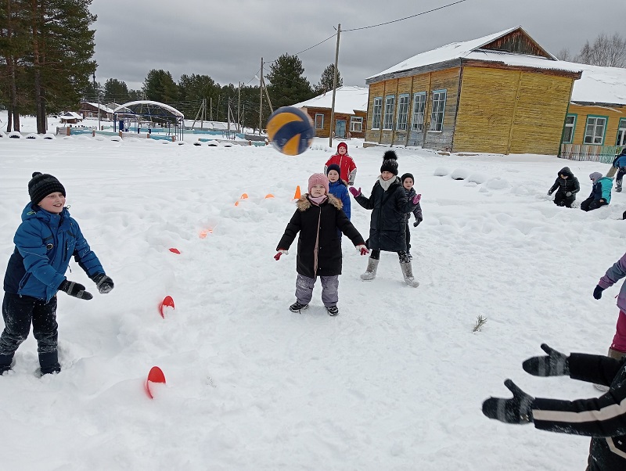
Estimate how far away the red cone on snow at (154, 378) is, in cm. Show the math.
Edges: (162, 370), (145, 391)
Actual size ≈ 20.8 cm
Apparent size = √((162 − 145)² + (391 − 370)²) = 27 px
Focal length ≈ 430 px
Depth = focal length × actual size ÷ apparent size = 430 × 20.8 ÷ 27 = 331.3 cm
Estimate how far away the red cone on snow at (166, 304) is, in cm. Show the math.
Edges: (159, 312), (173, 299)
Actual size ≈ 21.3 cm
Apparent size = √((173 − 159)² + (312 − 299)²) = 19 px
Depth = focal length × actual size ÷ apparent size = 430 × 21.3 ÷ 19 = 482.1 cm
